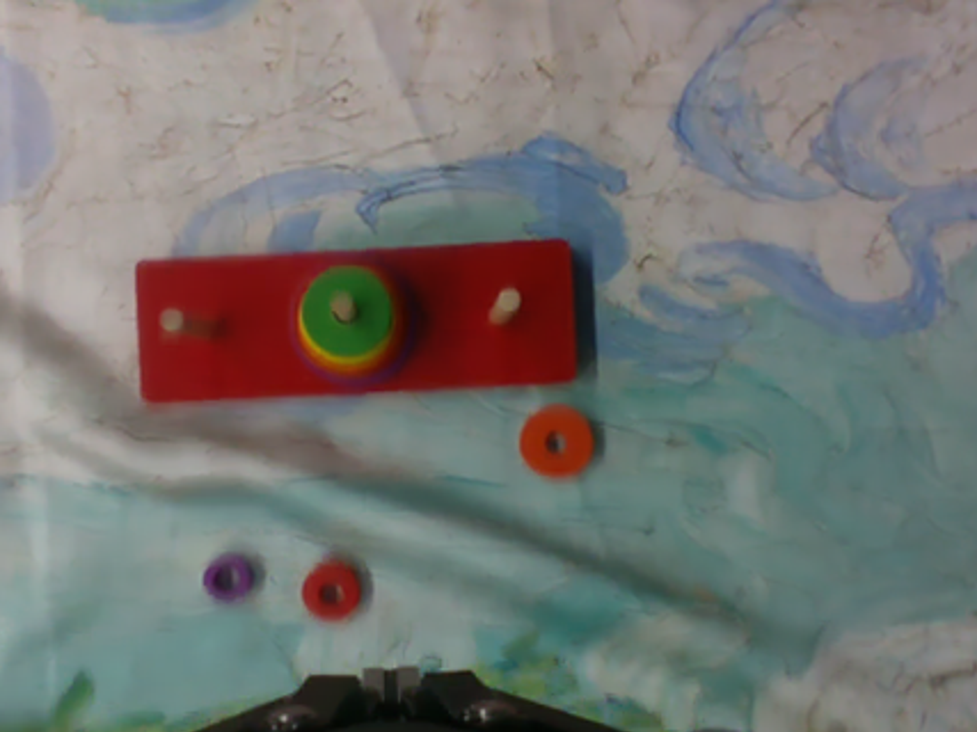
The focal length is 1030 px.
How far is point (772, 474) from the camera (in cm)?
42.3
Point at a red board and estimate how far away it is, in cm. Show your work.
Location: (236, 293)
Edges: (137, 333), (574, 310)
Size in pixels = √((574 − 137)² + (333 − 310)²) = 438 px
Actual size ≈ 17.8 cm
Depth = focal length × actual size ÷ size in pixels = 1030 × 17.8 ÷ 438 = 41.9 cm
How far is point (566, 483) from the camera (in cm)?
42.5
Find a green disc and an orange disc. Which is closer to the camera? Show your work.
Green disc: at (353, 339), depth ≈ 38.6 cm
Orange disc: at (557, 442), depth ≈ 42.5 cm
Compare the depths: 38.6 < 42.5
Closer: green disc
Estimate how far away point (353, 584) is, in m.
0.423
